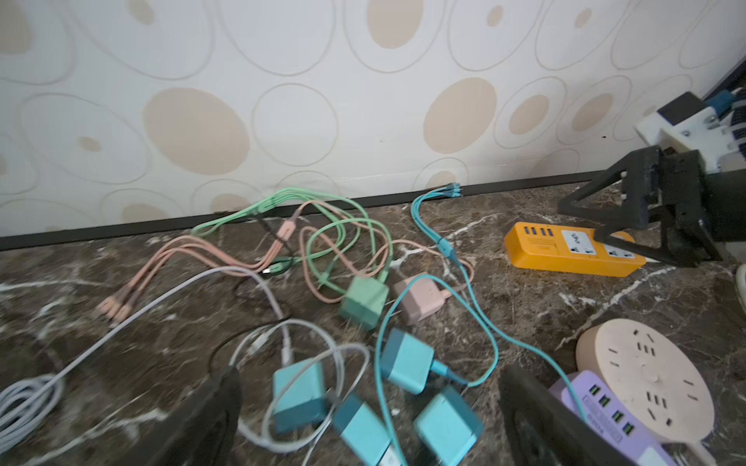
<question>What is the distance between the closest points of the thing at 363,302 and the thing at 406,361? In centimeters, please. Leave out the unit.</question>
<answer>1.7</answer>
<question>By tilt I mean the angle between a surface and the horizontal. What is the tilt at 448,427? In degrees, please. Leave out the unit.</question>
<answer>4</answer>
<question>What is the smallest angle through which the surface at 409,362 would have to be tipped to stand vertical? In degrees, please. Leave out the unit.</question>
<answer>86</answer>
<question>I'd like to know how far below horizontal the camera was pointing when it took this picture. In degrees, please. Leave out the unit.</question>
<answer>53</answer>
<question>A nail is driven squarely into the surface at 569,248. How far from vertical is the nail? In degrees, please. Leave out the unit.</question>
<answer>2</answer>
